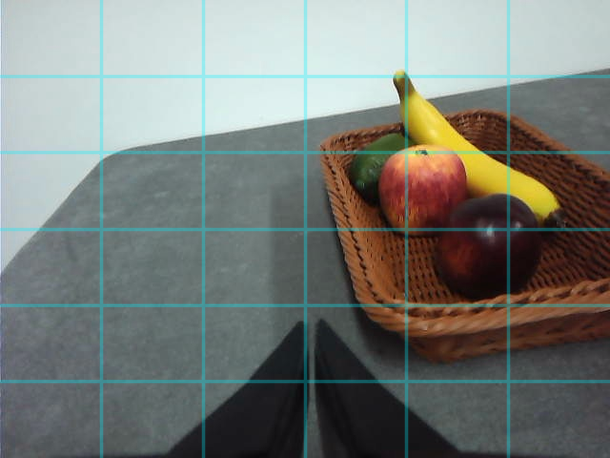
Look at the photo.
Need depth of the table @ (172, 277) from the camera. 0.385 m
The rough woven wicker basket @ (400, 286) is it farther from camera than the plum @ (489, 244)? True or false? true
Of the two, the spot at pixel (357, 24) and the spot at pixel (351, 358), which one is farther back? the spot at pixel (357, 24)
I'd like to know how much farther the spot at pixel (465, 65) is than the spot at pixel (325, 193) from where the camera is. 0.231 m
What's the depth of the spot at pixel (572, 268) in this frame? 0.305 m
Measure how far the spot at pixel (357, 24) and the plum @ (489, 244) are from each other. 0.508 m
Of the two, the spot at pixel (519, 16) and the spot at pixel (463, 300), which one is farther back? the spot at pixel (519, 16)
